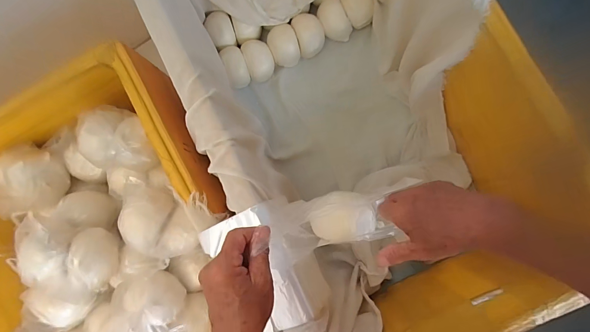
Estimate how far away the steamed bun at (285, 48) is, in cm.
73.1
